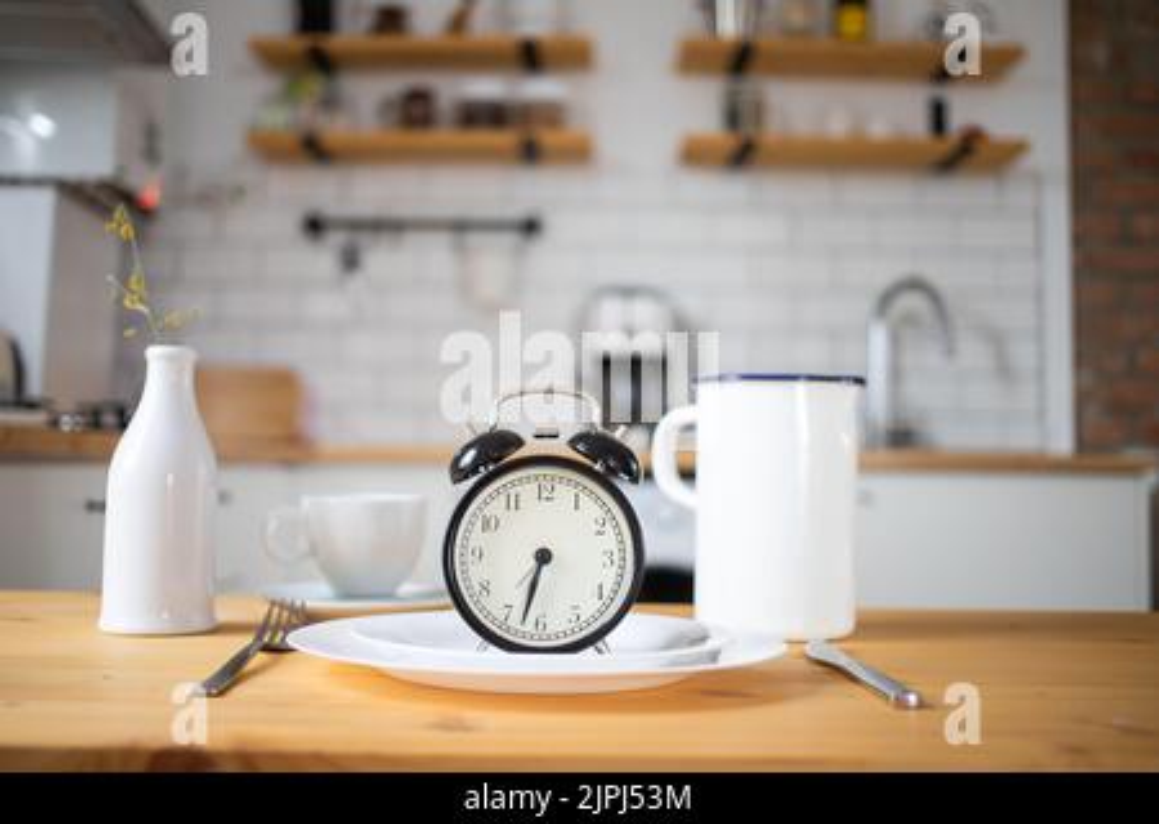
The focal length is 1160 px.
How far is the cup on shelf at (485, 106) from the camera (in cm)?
340.8
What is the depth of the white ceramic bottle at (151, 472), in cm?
89.2
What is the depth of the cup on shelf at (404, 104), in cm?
342.4
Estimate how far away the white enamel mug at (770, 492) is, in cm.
90.4
